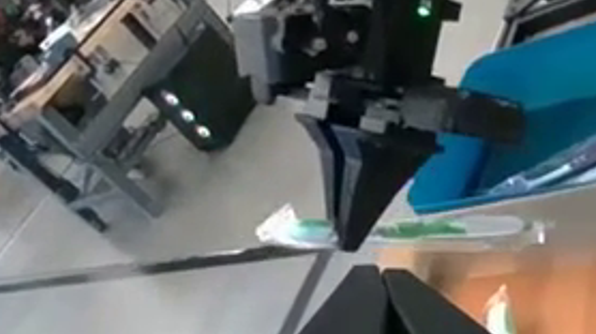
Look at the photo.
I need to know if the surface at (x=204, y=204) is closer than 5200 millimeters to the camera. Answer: yes
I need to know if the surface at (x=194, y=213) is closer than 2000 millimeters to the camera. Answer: no
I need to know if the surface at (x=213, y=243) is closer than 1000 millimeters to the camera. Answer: no
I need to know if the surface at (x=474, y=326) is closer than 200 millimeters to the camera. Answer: yes
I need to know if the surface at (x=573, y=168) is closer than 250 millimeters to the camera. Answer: no
